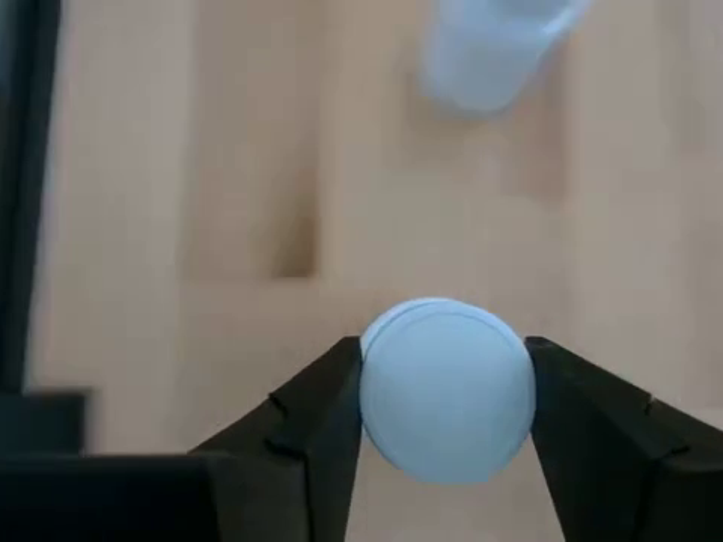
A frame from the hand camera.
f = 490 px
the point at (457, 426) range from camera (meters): 0.089
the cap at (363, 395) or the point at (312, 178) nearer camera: cap at (363, 395)
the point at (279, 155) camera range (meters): 0.181
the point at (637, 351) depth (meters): 0.175
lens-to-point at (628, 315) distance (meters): 0.177
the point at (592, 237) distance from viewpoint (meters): 0.181
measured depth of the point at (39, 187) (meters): 0.177
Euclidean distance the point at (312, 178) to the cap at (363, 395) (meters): 0.108
